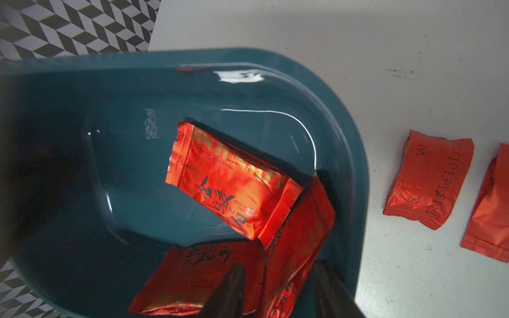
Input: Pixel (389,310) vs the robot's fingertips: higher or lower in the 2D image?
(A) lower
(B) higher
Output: (A)
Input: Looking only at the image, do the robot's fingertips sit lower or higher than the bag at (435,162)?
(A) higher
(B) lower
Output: (B)
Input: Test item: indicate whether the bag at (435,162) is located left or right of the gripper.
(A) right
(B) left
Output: (A)
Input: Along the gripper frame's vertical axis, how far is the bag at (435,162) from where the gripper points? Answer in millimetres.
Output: up by 6 mm
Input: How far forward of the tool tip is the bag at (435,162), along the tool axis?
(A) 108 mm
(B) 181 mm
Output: (A)
